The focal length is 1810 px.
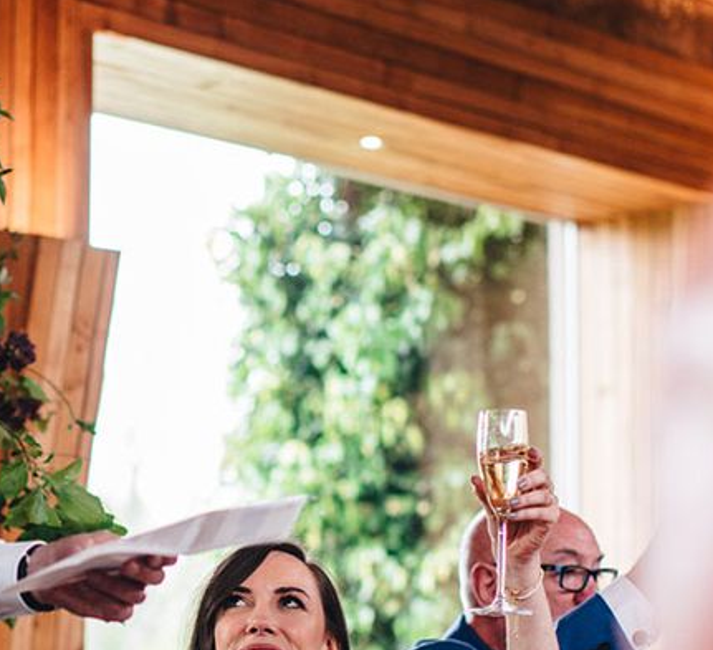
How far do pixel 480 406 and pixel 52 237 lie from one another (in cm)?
371

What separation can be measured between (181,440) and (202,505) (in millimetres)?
286

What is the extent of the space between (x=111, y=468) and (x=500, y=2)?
91.8 inches

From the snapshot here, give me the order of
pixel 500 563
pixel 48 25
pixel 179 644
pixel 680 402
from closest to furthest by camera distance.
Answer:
1. pixel 680 402
2. pixel 500 563
3. pixel 179 644
4. pixel 48 25

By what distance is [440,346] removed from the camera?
792 cm

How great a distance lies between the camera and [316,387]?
7822 millimetres

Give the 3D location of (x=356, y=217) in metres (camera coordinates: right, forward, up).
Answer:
(0.00, 8.03, 0.47)

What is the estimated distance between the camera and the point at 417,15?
17.8ft

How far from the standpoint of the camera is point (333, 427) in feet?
25.4

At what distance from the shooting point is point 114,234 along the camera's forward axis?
22.0ft

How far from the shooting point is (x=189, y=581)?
7.72m

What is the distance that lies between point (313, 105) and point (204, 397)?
8.05 feet

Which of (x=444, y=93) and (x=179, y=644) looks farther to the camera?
(x=444, y=93)

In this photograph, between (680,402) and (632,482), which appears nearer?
(680,402)

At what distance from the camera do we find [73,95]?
443cm

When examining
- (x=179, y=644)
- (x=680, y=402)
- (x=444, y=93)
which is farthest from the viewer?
(x=444, y=93)

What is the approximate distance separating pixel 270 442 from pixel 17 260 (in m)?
3.70

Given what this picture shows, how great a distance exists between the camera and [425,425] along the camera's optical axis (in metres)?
7.89

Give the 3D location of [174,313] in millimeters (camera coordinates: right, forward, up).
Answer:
(-738, 7319, 47)

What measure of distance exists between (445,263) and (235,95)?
2.89 meters

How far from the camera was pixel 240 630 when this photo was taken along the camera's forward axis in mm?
2802

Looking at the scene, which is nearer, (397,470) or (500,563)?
(500,563)

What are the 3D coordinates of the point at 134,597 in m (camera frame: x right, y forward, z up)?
(-0.26, 2.07, -0.32)
